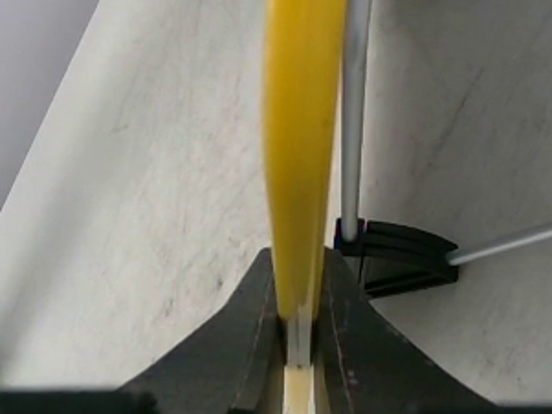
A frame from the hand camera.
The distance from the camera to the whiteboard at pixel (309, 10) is 0.071 m.
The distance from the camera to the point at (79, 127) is 0.660 m.
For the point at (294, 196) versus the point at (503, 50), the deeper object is the point at (503, 50).
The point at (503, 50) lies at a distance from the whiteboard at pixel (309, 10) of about 0.192 m.
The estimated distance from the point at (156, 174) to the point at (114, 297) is 0.082 m.
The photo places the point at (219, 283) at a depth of 0.356 m.
